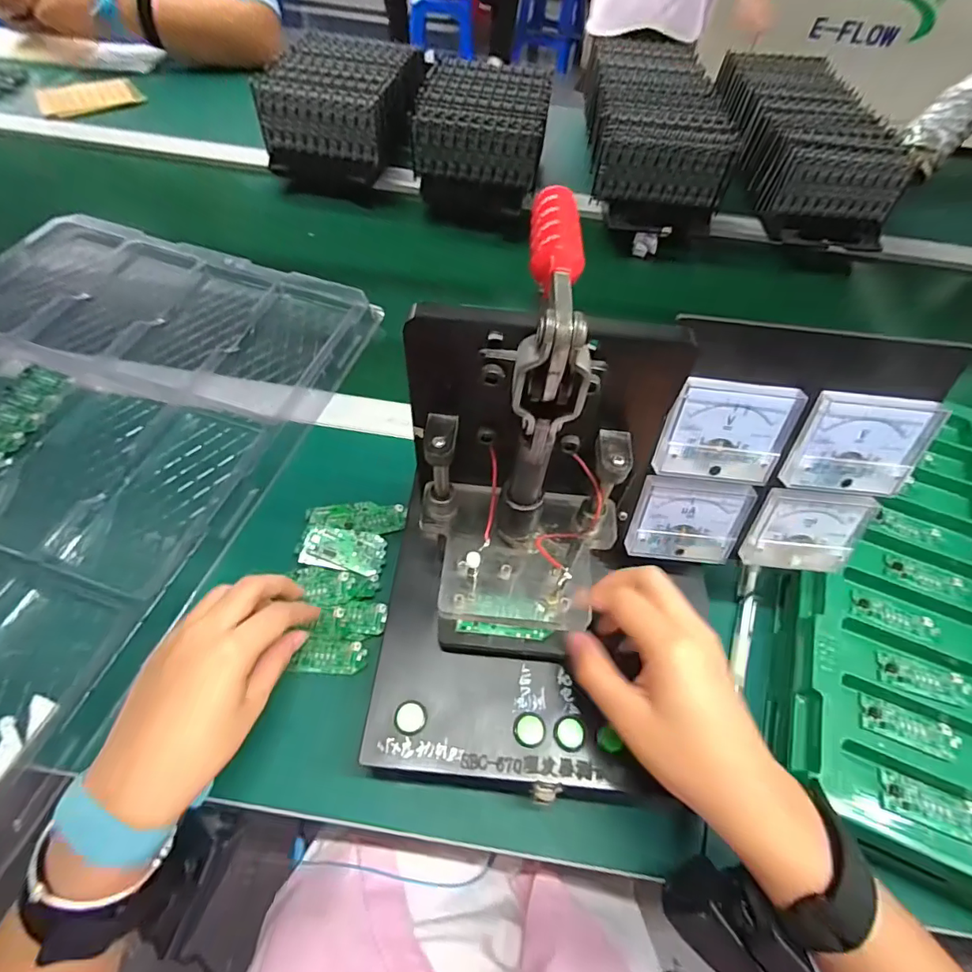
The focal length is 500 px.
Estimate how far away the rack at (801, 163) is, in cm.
73.6
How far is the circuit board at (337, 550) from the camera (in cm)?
39.2
